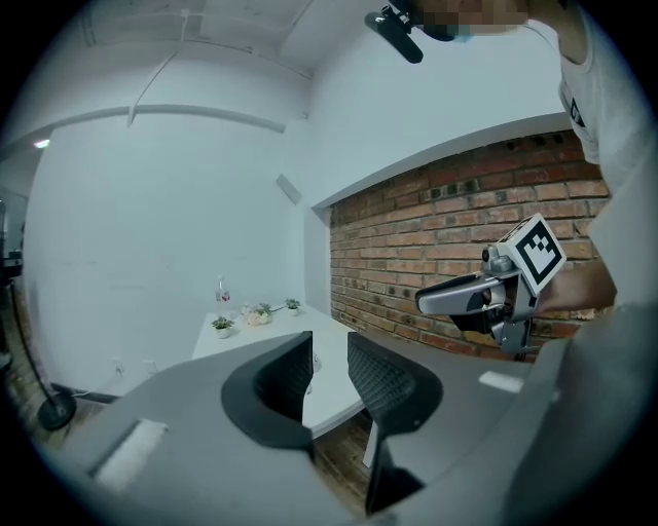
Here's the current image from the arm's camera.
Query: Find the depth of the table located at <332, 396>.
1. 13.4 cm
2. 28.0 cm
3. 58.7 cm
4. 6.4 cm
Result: 2. 28.0 cm
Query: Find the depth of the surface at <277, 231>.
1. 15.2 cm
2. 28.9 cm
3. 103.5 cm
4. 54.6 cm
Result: 3. 103.5 cm
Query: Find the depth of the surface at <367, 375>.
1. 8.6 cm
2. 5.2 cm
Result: 1. 8.6 cm
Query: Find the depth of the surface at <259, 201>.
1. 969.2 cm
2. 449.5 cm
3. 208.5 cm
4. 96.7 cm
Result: 4. 96.7 cm
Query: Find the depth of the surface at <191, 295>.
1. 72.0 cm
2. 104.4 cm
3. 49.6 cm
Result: 1. 72.0 cm
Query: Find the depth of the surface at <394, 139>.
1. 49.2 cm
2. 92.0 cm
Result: 1. 49.2 cm
